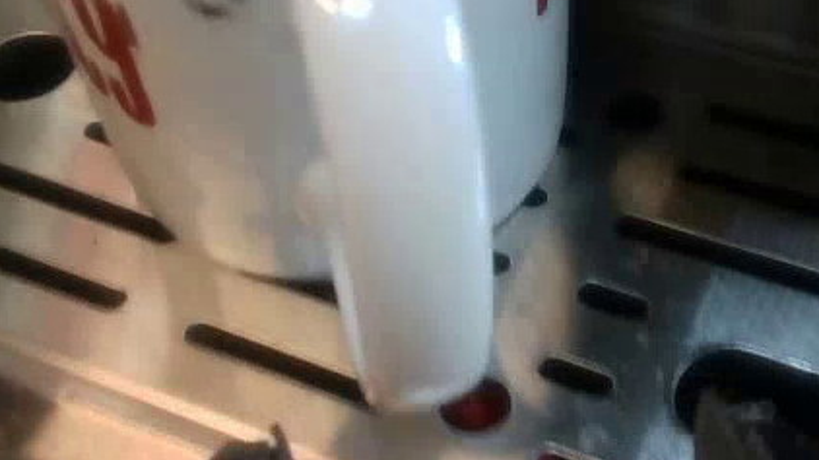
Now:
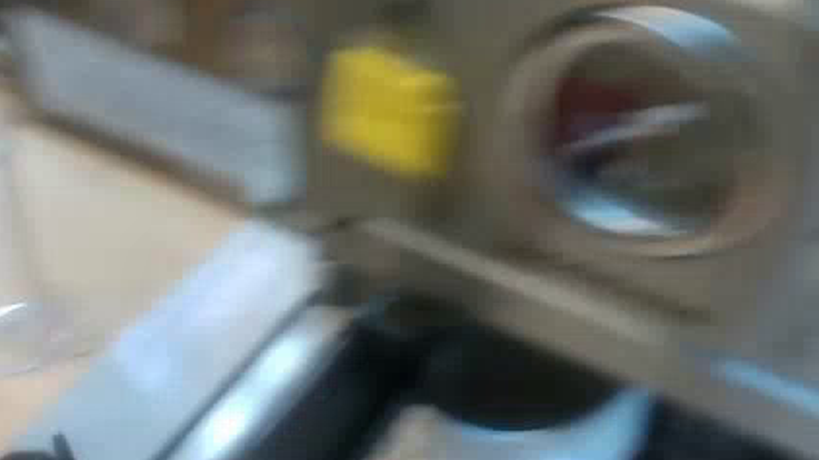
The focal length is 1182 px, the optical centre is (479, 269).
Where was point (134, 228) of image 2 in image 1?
out of view
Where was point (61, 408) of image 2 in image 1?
out of view
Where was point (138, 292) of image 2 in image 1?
out of view
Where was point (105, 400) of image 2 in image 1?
out of view
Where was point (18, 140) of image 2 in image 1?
out of view
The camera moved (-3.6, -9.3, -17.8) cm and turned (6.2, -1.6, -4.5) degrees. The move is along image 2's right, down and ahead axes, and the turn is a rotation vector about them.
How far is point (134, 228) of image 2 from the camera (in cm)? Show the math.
In image 1: out of view, so can't triangulate
Depth ≈ 57.2 cm
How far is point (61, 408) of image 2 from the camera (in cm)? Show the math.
In image 1: out of view, so can't triangulate
Depth ≈ 49.3 cm
